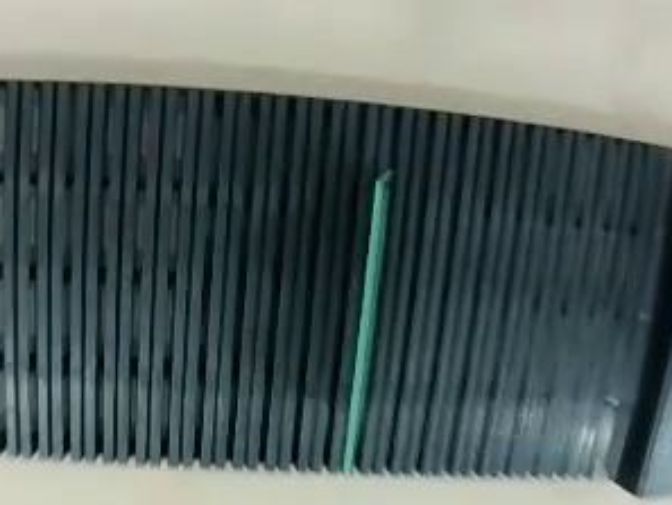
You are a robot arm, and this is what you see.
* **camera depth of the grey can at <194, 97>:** not visible
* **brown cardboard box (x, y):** brown cardboard box not visible
* **sensor-to-surface at <449, 175> distance:** 366 millimetres
* **the surface at <503, 352> observed depth:** 385 millimetres
* **rack position in the image:** <75, 270>
